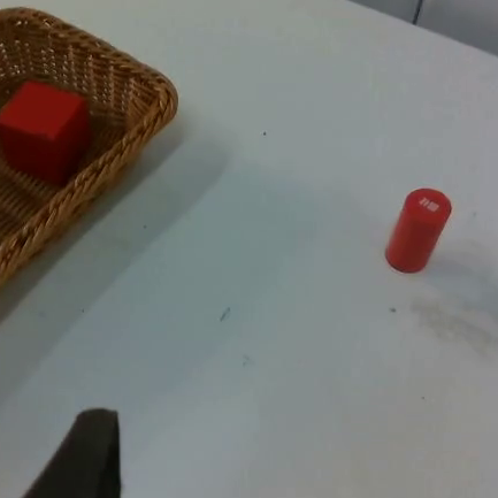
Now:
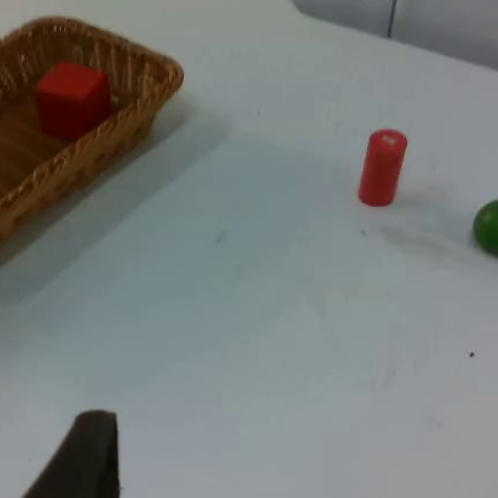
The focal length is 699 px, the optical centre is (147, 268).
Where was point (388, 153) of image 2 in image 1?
[427, 221]
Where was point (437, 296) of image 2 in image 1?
[481, 404]
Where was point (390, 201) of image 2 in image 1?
[424, 267]
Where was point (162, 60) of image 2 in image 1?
[151, 77]
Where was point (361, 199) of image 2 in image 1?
[389, 262]
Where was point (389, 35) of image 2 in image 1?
[417, 14]
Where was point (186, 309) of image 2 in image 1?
[188, 421]
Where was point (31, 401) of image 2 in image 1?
out of view
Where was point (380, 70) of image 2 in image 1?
[408, 71]
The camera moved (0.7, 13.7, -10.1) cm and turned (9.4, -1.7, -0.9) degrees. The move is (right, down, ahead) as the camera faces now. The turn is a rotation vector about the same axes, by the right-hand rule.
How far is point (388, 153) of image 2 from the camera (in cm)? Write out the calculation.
In image 1: (427, 221)
Lens distortion: small
With the camera's turn undone = (427, 221) rotated by (-9.4, 1.7, 0.9) degrees = (452, 341)
Disparity in y = 341 - 153 = 188 px
Pixels from centre = 341 - 268 = 73 px
Depth = (focal length × move down - pixels from centre × move ahead) / disparity = (699 × 13.7 - 73 × (-10.1)) / 188 = (9576.3 - (-737.3)) / 188 = 10313.6 / 188 = 54.9 cm
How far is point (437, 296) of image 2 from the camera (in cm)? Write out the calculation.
In image 1: (481, 404)
Lens distortion: small
With the camera's turn undone = (481, 404) rotated by (-9.4, 1.7, 0.9) degrees = (521, 537)
Disparity in y = 537 - 296 = 241 px
Pixels from centre = 537 - 268 = 269 px
Depth = (focal length × move down - pixels from centre × move ahead) / disparity = (699 × 13.7 - 269 × (-10.1)) / 241 = (9576.3 - (-2716.9)) / 241 = 12293.2 / 241 = 51.0 cm
